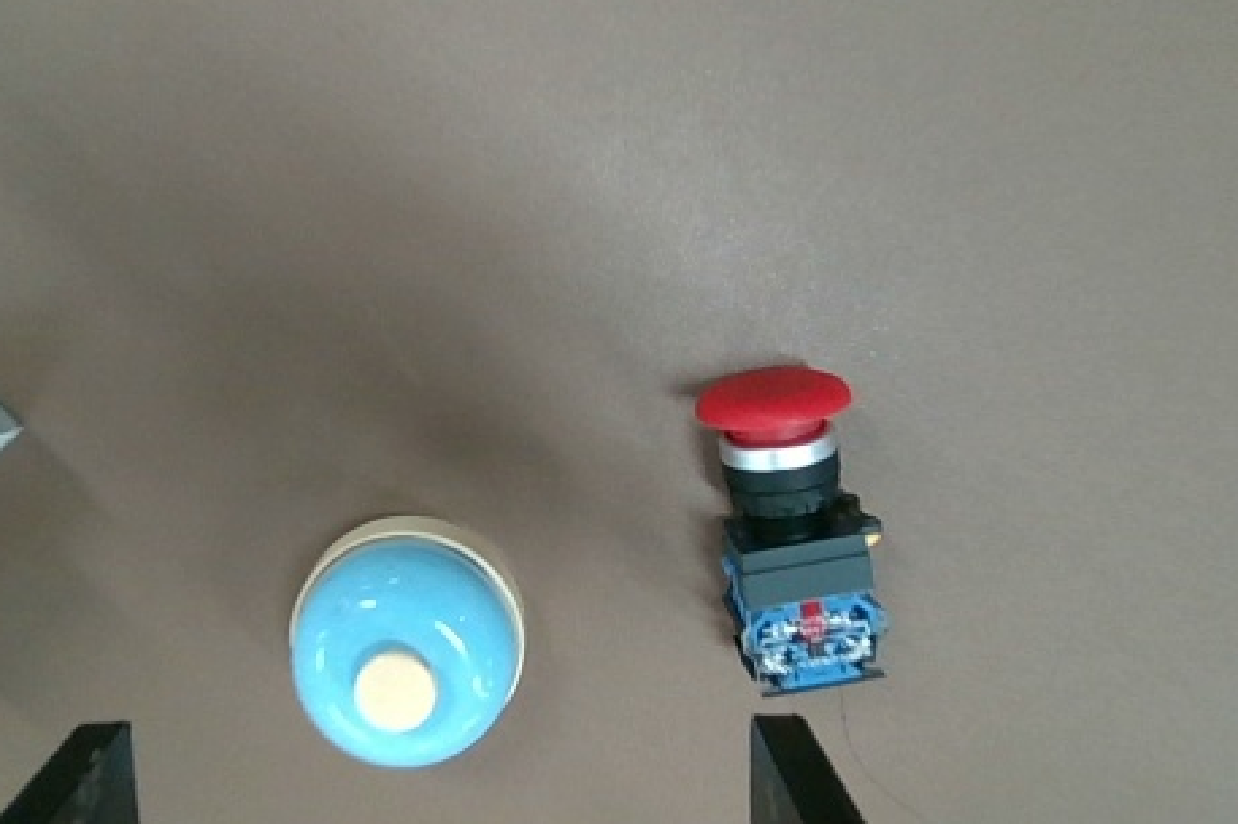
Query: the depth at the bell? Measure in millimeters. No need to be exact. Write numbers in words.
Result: Two hundred fifty-five millimetres.
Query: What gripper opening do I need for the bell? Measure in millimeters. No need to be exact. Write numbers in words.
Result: Sixty millimetres.
